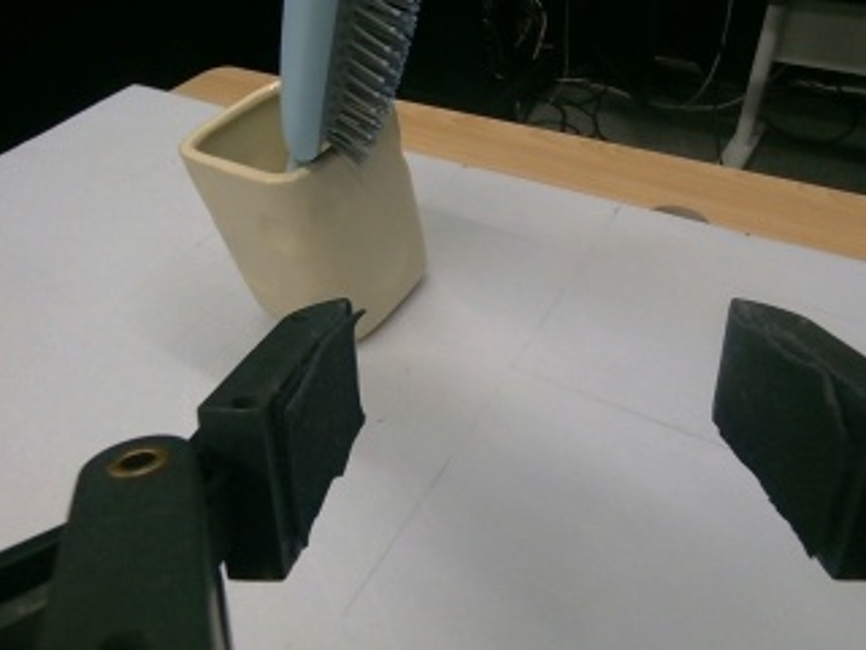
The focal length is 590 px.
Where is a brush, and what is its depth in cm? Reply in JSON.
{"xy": [347, 36], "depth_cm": 19.7}
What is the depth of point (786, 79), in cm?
182.2
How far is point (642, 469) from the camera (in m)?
0.252
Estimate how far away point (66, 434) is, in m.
0.293
